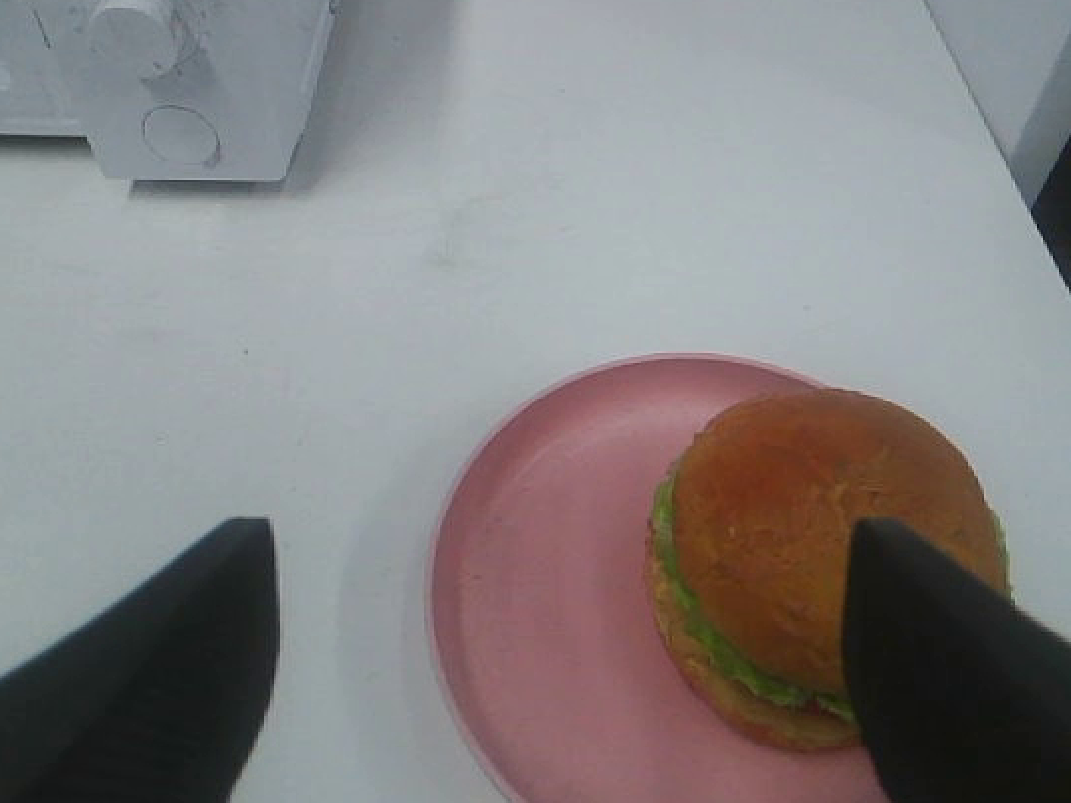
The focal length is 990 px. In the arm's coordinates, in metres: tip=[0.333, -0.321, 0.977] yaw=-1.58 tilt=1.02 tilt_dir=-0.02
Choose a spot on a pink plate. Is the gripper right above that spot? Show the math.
Pink plate: pixel (580, 718)
Going straight down, the gripper lands: below the picture
Offset right in the picture: about 0.017 m
Offset up in the picture: about 0.054 m
Picture right, in the arm's axes = (cos(yaw), sin(yaw)) = (cos(-1.58), sin(-1.58)) = (-0.009, -1.000)
Picture up, in the arm's axes = (-sin(yaw), cos(yaw)) = (1.000, -0.009)
Move = offset right * picture right + offset up * picture up = 0.017 * (-0.009, -1.000) + 0.054 * (1.000, -0.009) = (0.054, -0.017) m
Goal = tip + move = (0.333, -0.321) + (0.054, -0.017) = (0.387, -0.338) m
Length of the move = sqrt(0.054^2 + (-0.017)^2) = 0.057 m
Lined up (within 0.02 m)? 0.057 >= 0.02, so no
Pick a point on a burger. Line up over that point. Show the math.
Burger: pixel (760, 504)
Going straight down, the gripper lands: below the picture
Offset right in the picture: about 0.068 m
Offset up in the picture: about 0.093 m
Picture right, in the arm's axes = (cos(yaw), sin(yaw)) = (cos(-1.58), sin(-1.58)) = (-0.009, -1.000)
Picture up, in the arm's axes = (-sin(yaw), cos(yaw)) = (1.000, -0.009)
Move = offset right * picture right + offset up * picture up = 0.068 * (-0.009, -1.000) + 0.093 * (1.000, -0.009) = (0.092, -0.069) m
Goal = tip + move = (0.333, -0.321) + (0.092, -0.069) = (0.425, -0.390) m
Length of the move = sqrt(0.092^2 + (-0.069)^2) = 0.115 m
Lined up before moving (within 0.02 m)? 0.115 >= 0.02, so no
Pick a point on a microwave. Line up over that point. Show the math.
Microwave: pixel (153, 24)
Going straight down, the gripper lands: below the picture
Offset right in the picture: about -0.166 m
Offset up in the picture: about 0.318 m
Picture right, in the arm's axes = (cos(yaw), sin(yaw)) = (cos(-1.58), sin(-1.58)) = (-0.009, -1.000)
Picture up, in the arm's axes = (-sin(yaw), cos(yaw)) = (1.000, -0.009)
Move = offset right * picture right + offset up * picture up = -0.166 * (-0.009, -1.000) + 0.318 * (1.000, -0.009) = (0.319, 0.163) m
Goal = tip + move = (0.333, -0.321) + (0.319, 0.163) = (0.652, -0.158) m
Length of the move = sqrt(0.319^2 + 0.163^2) = 0.358 m
Lined up before moving (within 0.02 m)? 0.358 >= 0.02, so no
